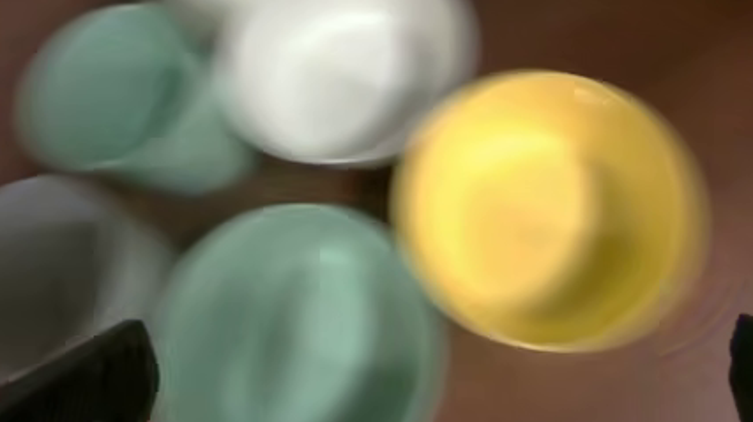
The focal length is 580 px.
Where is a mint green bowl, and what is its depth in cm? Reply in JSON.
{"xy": [301, 346], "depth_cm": 27.6}
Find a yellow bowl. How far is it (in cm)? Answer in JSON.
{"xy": [548, 205], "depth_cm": 28.6}
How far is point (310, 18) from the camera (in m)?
0.321
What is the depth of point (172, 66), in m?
0.291
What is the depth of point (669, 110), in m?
0.296
